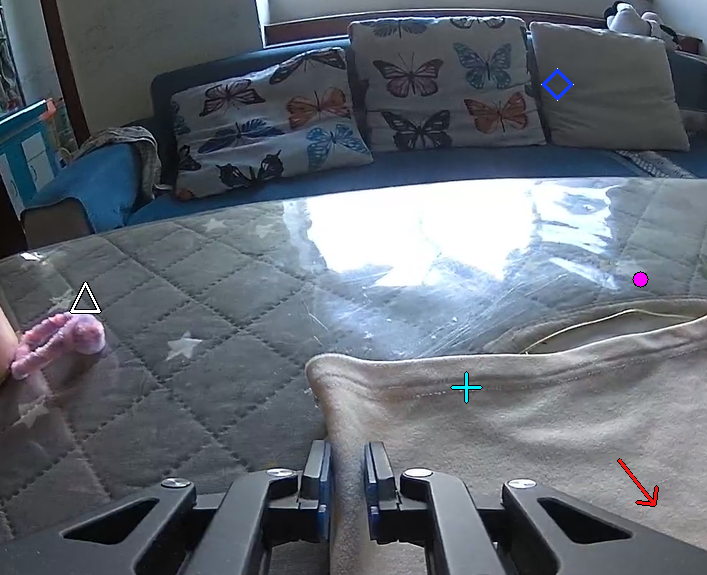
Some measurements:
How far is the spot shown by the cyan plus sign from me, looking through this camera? approx. 201 mm
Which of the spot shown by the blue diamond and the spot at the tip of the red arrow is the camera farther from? the spot shown by the blue diamond
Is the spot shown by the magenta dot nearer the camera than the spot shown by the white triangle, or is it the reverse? the spot shown by the magenta dot
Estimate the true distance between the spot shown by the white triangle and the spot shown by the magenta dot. approx. 389 mm
